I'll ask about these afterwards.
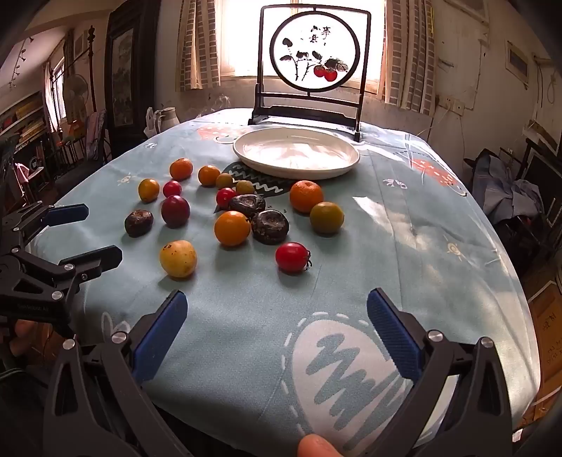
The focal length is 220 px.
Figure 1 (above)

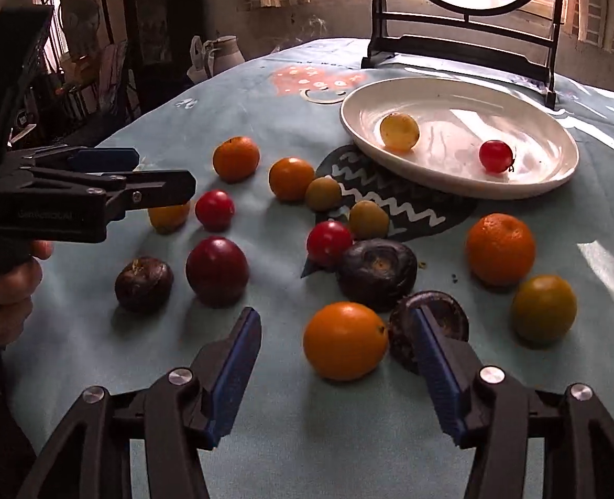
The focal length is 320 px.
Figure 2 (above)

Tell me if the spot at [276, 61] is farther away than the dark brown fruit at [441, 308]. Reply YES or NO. YES.
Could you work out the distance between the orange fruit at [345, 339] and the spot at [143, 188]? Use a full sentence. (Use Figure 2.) As the crow flies, the orange fruit at [345, 339] to the spot at [143, 188] is 11.5 centimetres.
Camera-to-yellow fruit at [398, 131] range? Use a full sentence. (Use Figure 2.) The distance from the camera to the yellow fruit at [398, 131] is 26.4 centimetres.
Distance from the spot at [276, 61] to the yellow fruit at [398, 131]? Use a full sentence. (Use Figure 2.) From the yellow fruit at [398, 131] to the spot at [276, 61] it is 42.6 centimetres.
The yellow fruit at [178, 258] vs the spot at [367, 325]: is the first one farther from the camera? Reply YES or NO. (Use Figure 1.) YES.
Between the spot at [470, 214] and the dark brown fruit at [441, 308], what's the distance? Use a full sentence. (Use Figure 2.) The segment joining the spot at [470, 214] and the dark brown fruit at [441, 308] has a length of 10.9 centimetres.
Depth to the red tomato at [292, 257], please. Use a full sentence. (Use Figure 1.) The z-distance from the camera to the red tomato at [292, 257] is 20.1 centimetres.
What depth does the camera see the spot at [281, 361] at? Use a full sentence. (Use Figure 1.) From the lens, the spot at [281, 361] is about 13.2 centimetres away.
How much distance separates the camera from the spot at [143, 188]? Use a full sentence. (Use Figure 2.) The estimated depth of the spot at [143, 188] from the camera is 13.7 centimetres.
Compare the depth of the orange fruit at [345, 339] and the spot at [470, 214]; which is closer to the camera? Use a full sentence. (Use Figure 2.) Comparing the orange fruit at [345, 339] with the spot at [470, 214], the nearer to the camera is the orange fruit at [345, 339].
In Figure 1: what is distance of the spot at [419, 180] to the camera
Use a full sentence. The spot at [419, 180] lies at roughly 37.8 centimetres from the camera.
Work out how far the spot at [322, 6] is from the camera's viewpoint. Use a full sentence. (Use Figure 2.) Seen from the camera, the spot at [322, 6] lies at a depth of 105.4 centimetres.
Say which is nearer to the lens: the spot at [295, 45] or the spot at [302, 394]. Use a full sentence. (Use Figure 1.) In the comparison between the spot at [295, 45] and the spot at [302, 394], the closer to the camera is the spot at [302, 394].
